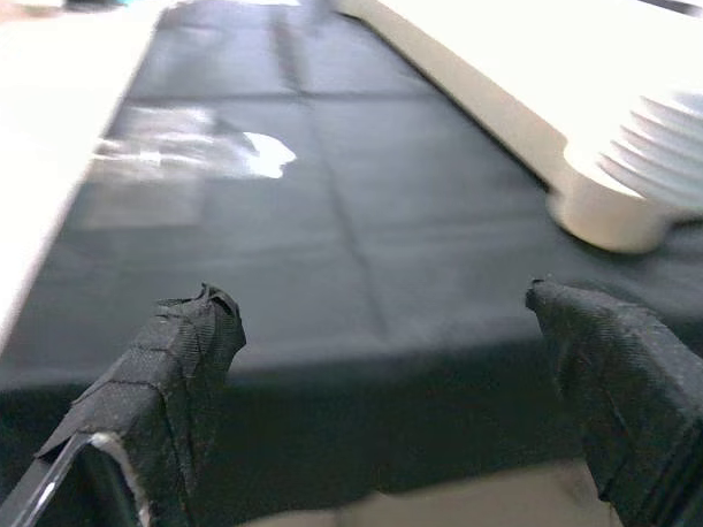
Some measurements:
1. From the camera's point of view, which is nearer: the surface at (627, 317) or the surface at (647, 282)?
The surface at (627, 317)
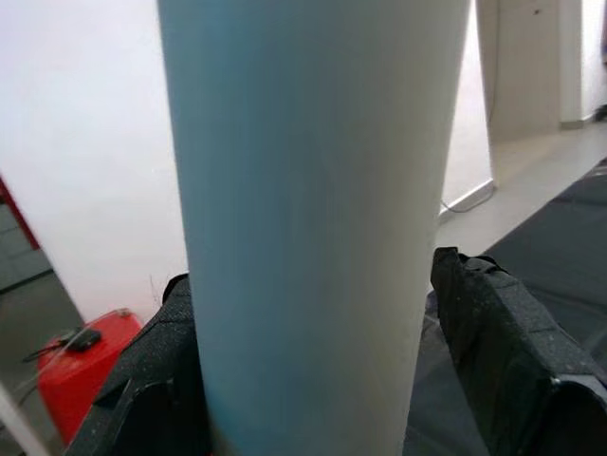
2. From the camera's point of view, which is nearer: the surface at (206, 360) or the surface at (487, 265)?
The surface at (206, 360)
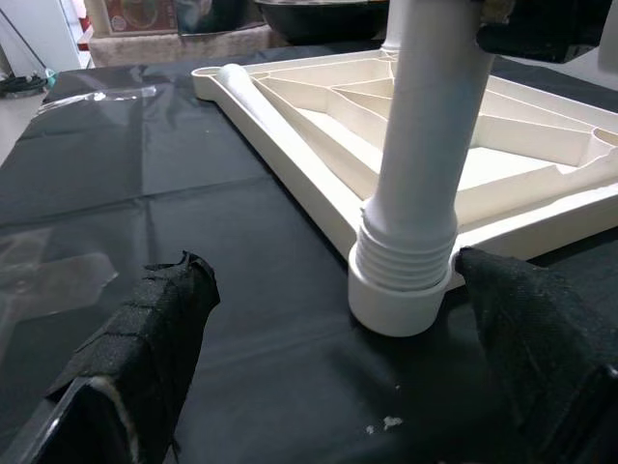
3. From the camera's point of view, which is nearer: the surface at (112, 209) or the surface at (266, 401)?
The surface at (266, 401)
